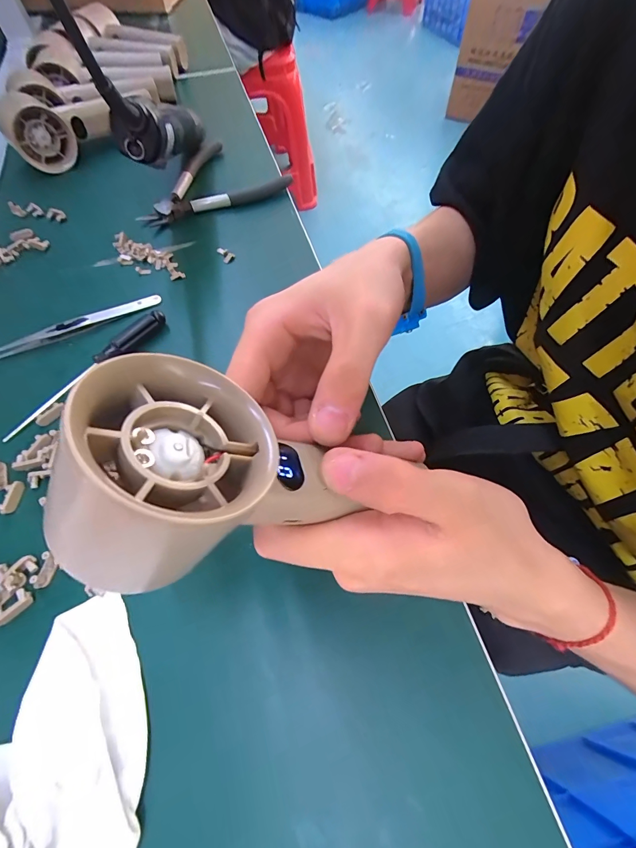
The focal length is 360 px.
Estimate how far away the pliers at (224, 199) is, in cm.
36.3
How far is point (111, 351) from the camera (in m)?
0.247
